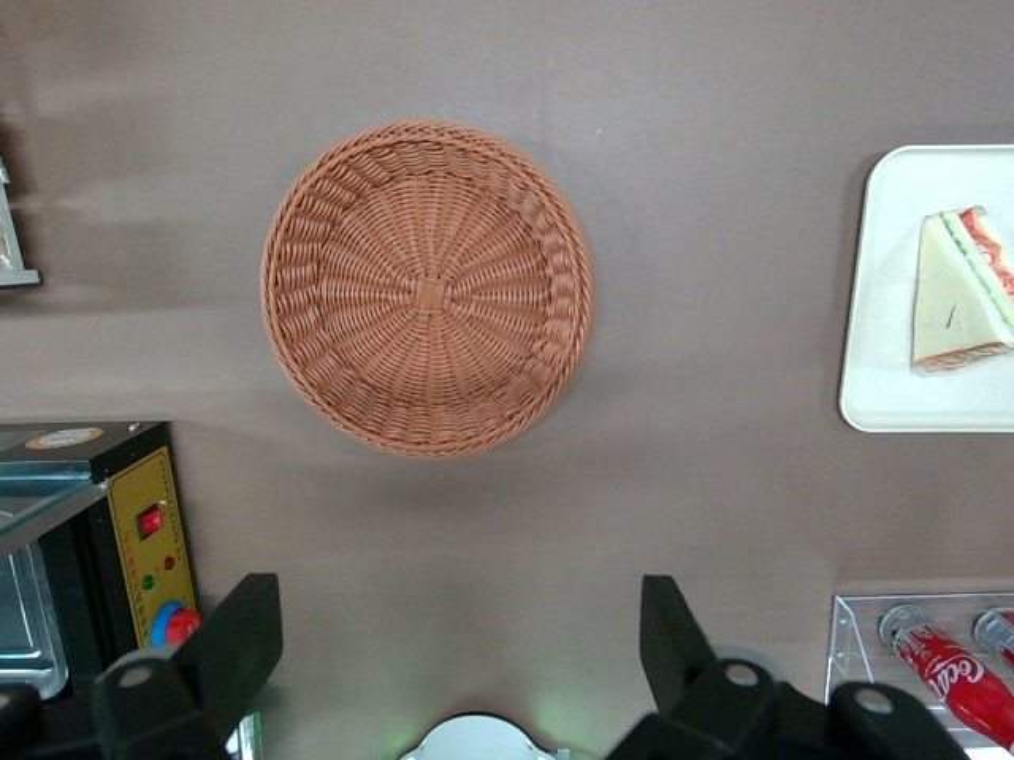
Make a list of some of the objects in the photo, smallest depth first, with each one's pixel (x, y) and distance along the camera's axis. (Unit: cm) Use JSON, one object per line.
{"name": "sandwich", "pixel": [964, 312], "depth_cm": 51.4}
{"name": "red soda bottle", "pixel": [972, 692], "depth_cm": 55.3}
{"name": "round wicker basket", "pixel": [426, 287], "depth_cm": 57.7}
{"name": "white rectangular plate", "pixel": [880, 391], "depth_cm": 59.9}
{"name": "clear plastic bin", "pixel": [857, 651], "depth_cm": 67.1}

